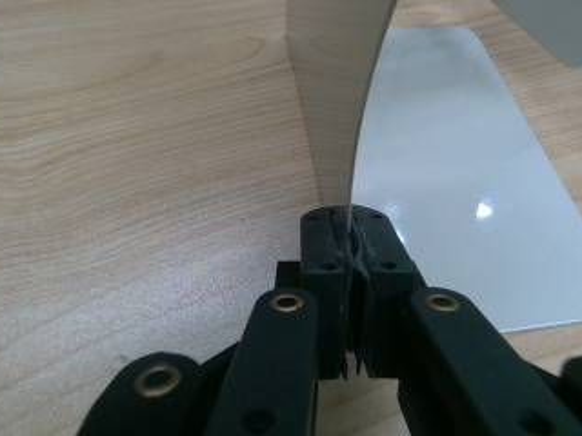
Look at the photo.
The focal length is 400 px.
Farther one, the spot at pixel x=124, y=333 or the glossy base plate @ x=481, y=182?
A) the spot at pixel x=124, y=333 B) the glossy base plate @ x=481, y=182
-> B
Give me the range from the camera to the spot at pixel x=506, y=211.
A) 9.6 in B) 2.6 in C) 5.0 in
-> C
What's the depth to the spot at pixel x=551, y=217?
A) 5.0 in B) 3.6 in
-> A
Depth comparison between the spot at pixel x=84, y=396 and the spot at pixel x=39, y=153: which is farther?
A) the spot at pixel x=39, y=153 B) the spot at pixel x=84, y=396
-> A
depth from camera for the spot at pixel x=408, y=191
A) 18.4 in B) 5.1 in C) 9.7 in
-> B
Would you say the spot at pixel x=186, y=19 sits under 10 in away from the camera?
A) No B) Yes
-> B
